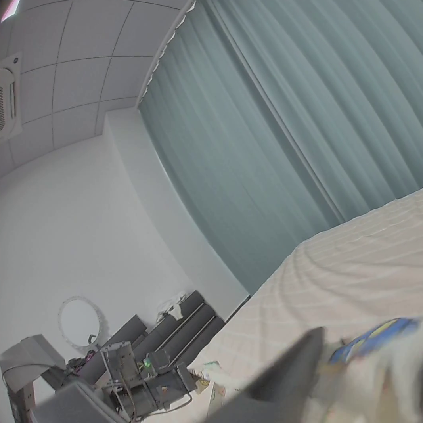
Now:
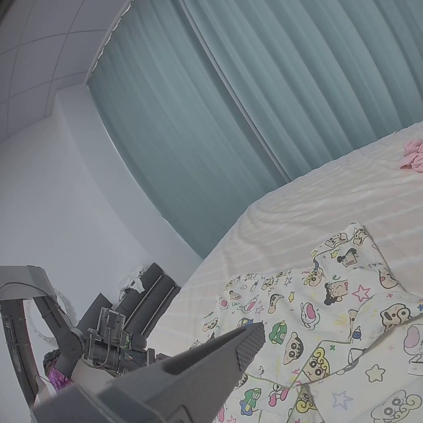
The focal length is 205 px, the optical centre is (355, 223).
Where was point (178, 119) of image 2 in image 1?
[226, 149]
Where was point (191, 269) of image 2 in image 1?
[234, 299]
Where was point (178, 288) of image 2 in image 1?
[219, 320]
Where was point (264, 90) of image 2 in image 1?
[314, 118]
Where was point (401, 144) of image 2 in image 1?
out of view
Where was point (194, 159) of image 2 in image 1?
[242, 190]
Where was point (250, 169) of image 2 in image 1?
[300, 204]
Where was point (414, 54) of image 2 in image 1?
out of view
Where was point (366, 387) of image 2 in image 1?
out of view
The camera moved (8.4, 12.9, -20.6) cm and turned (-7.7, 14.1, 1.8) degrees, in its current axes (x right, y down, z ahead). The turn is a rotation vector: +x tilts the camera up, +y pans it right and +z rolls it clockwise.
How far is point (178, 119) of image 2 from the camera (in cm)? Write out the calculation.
Match in image 1: (226, 149)
Lens distortion: too large to triangulate
Depth ≈ 130.3 cm
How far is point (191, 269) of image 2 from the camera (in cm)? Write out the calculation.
Match in image 1: (234, 299)
Lens distortion: too large to triangulate
Depth ≈ 201.5 cm
